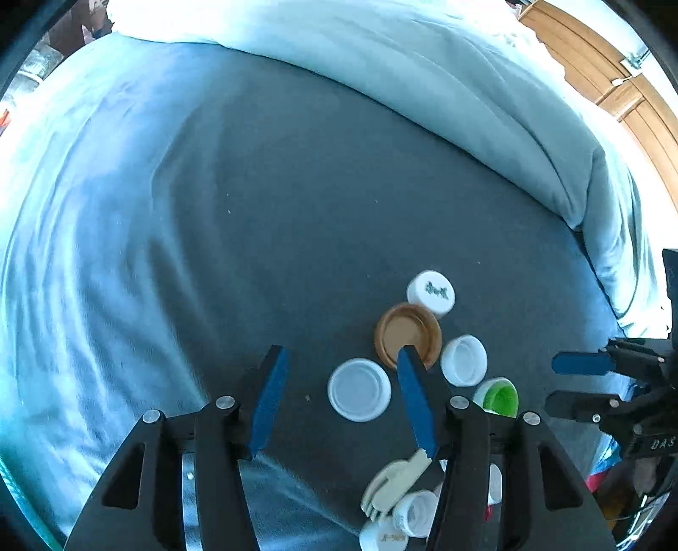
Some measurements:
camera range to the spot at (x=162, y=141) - 16.7 centimeters
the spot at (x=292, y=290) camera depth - 16.5 centimeters
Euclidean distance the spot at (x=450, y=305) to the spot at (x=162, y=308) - 19.5 centimeters
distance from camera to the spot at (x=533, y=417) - 6.1 centimeters
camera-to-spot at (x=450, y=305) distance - 17.3 centimeters
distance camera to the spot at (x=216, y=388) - 13.4 centimeters
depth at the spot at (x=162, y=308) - 13.8 centimeters
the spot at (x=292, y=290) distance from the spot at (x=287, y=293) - 0.4 centimeters
